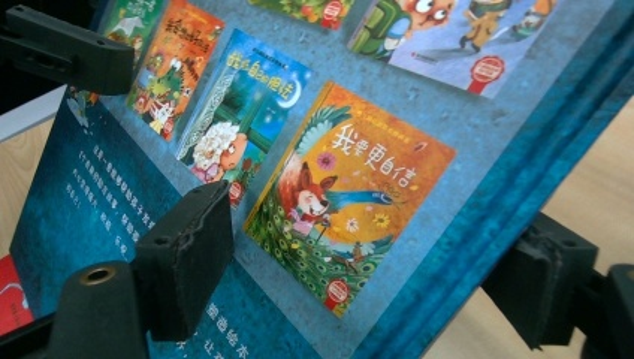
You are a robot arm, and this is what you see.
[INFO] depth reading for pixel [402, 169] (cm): 8.7
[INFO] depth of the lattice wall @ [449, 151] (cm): no lattice wall in view
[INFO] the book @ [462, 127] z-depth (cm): 8.0
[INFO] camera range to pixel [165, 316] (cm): 6.6
